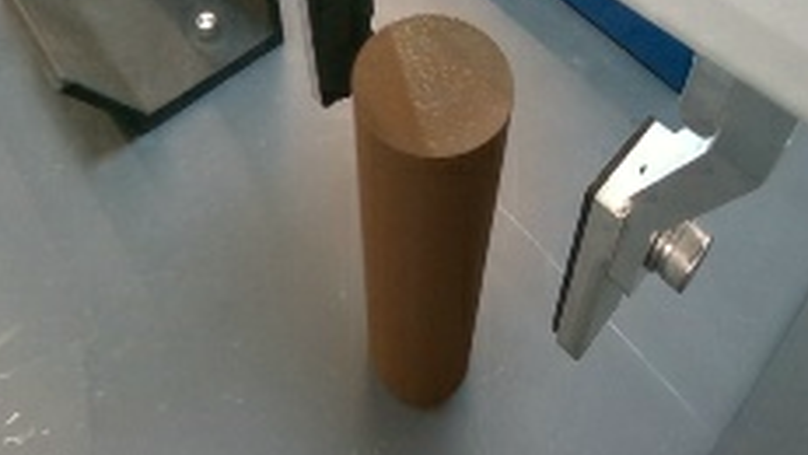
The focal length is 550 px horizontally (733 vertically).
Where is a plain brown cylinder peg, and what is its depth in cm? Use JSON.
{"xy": [431, 96], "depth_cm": 13.2}
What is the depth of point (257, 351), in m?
0.214
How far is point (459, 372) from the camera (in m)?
0.203
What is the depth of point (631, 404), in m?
0.210
